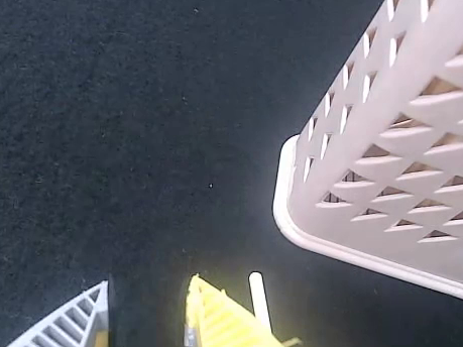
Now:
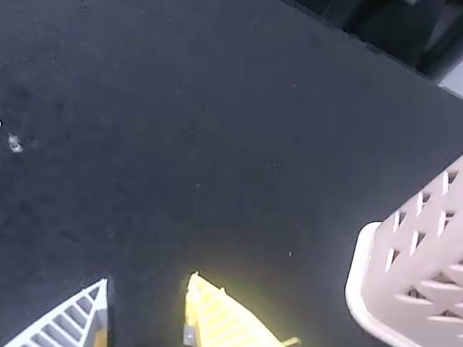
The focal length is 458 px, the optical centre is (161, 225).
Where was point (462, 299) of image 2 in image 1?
[376, 193]
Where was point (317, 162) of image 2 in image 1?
[228, 86]
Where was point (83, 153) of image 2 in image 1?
out of view
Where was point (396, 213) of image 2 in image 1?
[310, 120]
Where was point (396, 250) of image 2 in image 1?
[311, 158]
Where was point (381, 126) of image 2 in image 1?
[291, 35]
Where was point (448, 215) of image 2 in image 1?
[348, 109]
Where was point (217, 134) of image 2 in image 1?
[117, 77]
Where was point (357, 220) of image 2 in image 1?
[274, 137]
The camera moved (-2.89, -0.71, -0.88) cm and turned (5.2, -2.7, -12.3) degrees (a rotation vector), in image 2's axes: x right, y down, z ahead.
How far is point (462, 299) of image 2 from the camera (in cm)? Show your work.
Same point in image 1: (376, 193)
Lens distortion: small
Without the rotation = (376, 193) rotated by (-5.2, 2.7, 12.3) degrees = (401, 284)
Shift in x = 401 - 462 = -61 px
Pixels from centre = 401 - 161 = 240 px
Depth = (focal length * move right - pixels from centre * move ahead) / shift = (458 * (-2.89) - 240 * (-0.88)) / (-61) = (-1323.62 - (-211.2)) / (-61) = -1112.42 / (-61) = 18.2 cm
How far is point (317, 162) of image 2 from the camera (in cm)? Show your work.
Same point in image 1: (228, 86)
Lens distortion: small
Without the rotation = (228, 86) rotated by (-5.2, 2.7, 12.3) degrees = (272, 148)
Shift in x = 272 - 317 = -45 px
Pixels from centre = 272 - 161 = 111 px
Depth = (focal length * move right - pixels from centre * move ahead) / shift = (458 * (-2.89) - 111 * (-0.88)) / (-45) = (-1323.62 - (-97.68)) / (-45) = -1225.94 / (-45) = 27.2 cm
